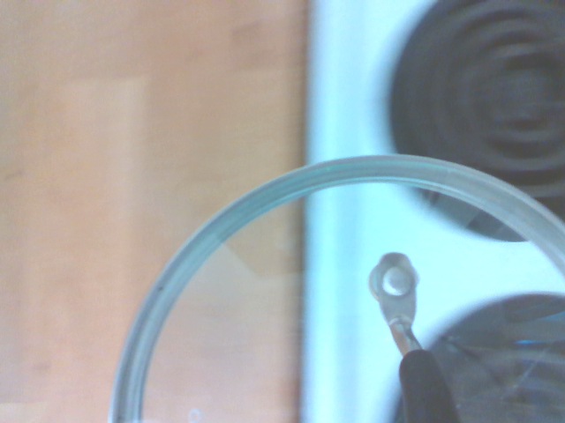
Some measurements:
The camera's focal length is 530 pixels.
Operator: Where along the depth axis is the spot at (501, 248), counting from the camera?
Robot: 32.7cm
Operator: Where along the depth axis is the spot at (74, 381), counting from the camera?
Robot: 32.7cm
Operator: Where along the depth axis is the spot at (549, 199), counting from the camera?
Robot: 32.8cm
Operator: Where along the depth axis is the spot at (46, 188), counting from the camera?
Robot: 33.7cm
